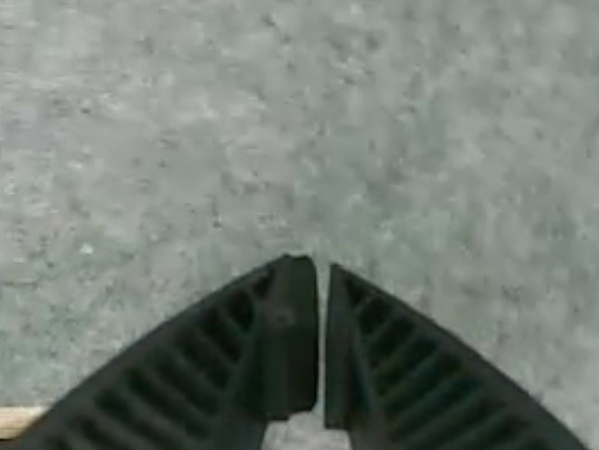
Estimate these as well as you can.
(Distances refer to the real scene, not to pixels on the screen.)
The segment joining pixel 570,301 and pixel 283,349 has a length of 0.138 m.
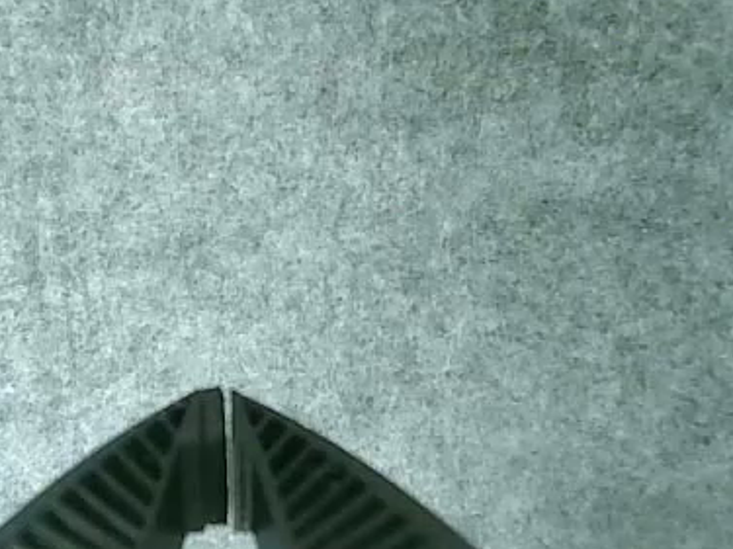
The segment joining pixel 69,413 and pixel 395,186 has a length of 0.110 m.
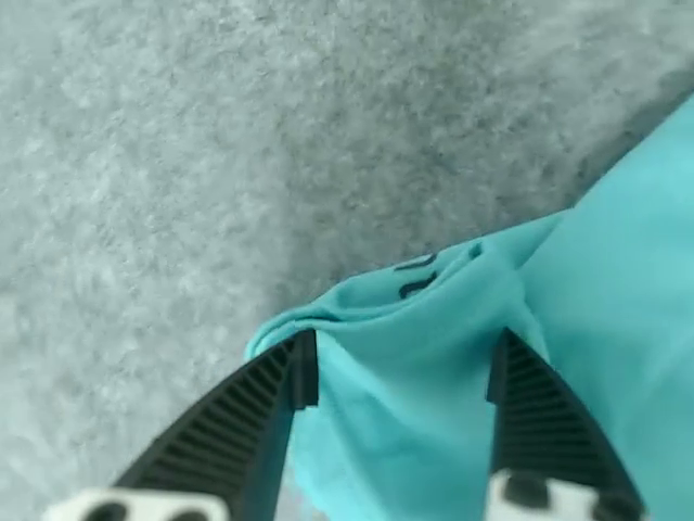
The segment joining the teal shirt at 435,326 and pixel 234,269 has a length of 0.074 m.
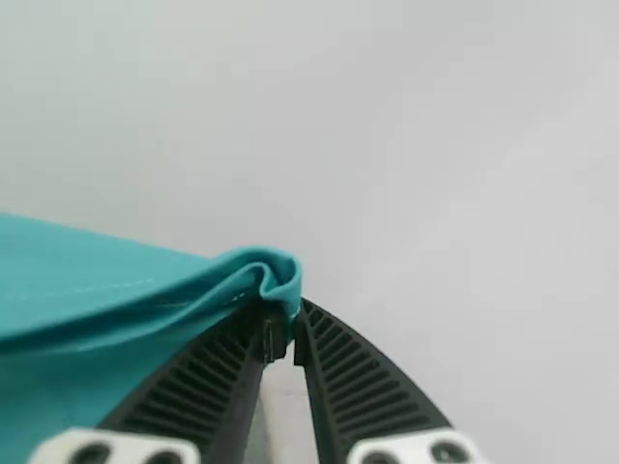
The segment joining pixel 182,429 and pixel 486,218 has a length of 0.389 m.
